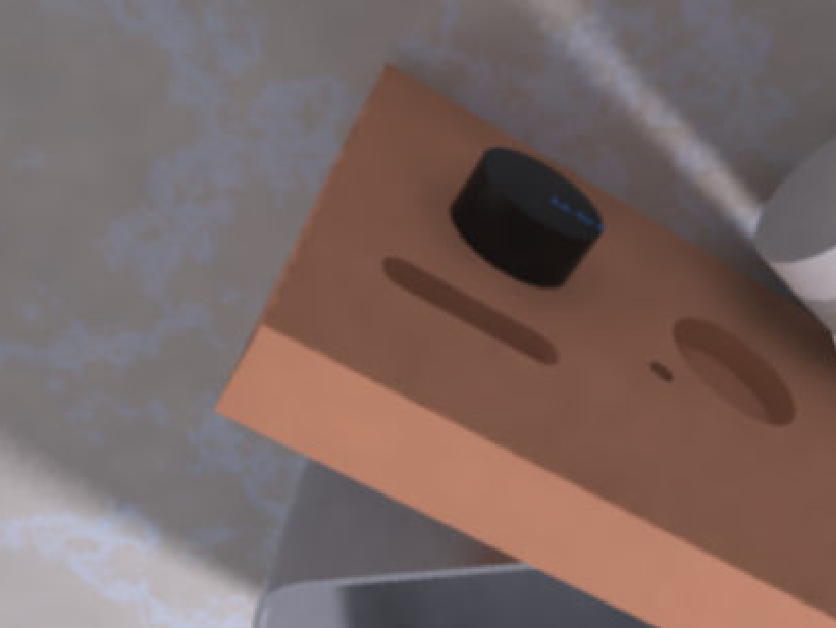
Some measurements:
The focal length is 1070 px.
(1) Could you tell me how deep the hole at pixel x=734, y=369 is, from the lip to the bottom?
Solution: Approximately 0.009 m
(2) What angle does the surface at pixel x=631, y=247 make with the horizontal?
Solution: Approximately 90°
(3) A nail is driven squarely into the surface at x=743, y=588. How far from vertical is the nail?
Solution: Approximately 0°
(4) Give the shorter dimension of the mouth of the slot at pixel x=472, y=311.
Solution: Approximately 0.011 m
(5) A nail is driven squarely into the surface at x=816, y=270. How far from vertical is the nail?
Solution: Approximately 35°
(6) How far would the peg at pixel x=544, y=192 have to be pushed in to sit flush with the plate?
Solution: Approximately 0.015 m
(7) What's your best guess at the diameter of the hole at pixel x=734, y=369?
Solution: Approximately 0.038 m
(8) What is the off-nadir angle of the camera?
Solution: Approximately 32°
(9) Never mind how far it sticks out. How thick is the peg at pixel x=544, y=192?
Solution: Approximately 0.033 m
